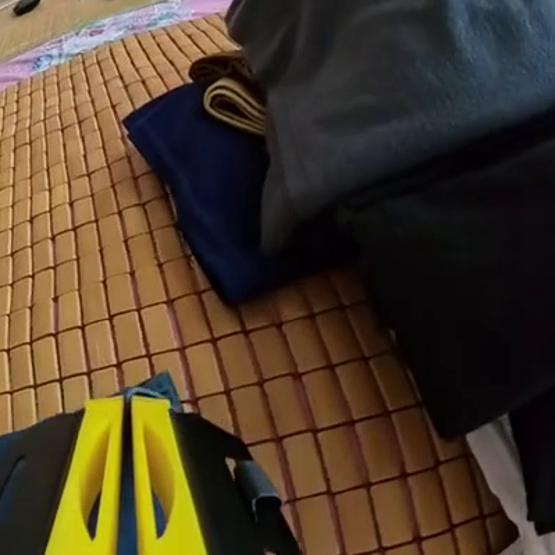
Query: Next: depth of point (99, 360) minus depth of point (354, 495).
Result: Approximately 4.8 centimeters.
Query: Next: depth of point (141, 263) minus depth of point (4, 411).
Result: Approximately 8.4 centimeters.
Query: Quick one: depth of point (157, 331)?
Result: Approximately 29.7 centimeters.
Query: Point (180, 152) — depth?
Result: Approximately 34.2 centimeters.
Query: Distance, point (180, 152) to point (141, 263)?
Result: Approximately 10.5 centimeters.
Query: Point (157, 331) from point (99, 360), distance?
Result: Approximately 5.3 centimeters.
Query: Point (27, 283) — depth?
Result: Approximately 33.3 centimeters.
